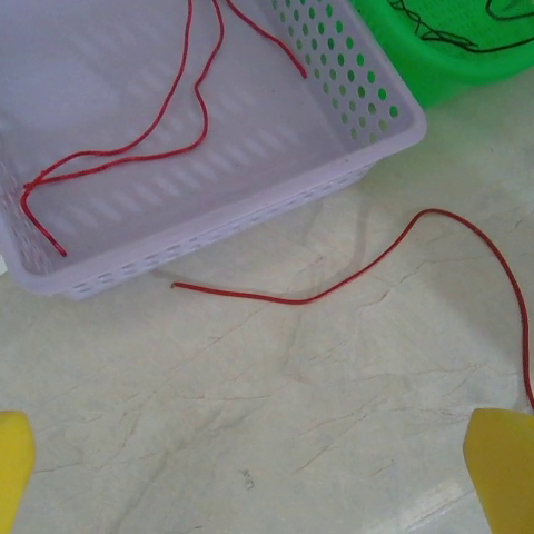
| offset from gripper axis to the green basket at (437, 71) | 12 cm right, then 6 cm up. |
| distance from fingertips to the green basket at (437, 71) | 27 cm. |
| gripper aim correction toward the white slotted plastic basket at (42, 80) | 15 cm left, then 6 cm up. |
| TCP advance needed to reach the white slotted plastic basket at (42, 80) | 29 cm. |
